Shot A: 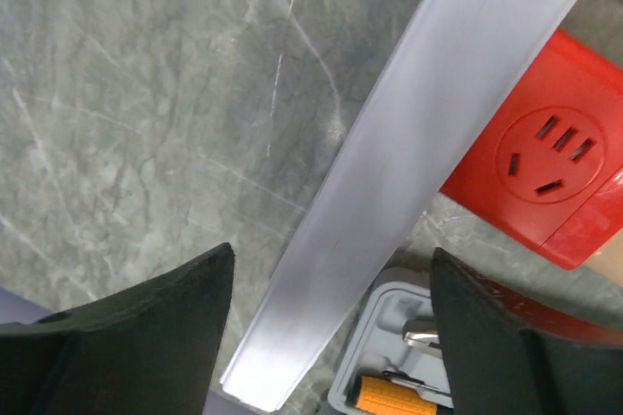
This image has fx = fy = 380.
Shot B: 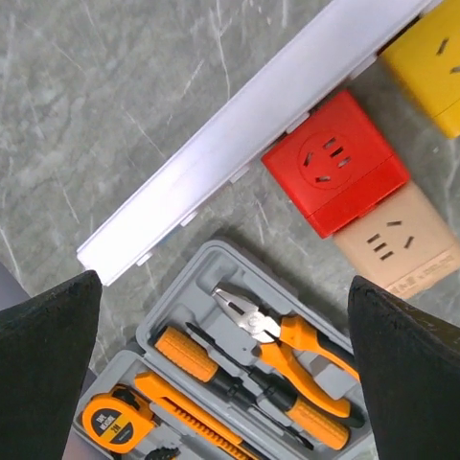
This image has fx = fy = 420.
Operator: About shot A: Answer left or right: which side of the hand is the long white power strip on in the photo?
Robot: Right.
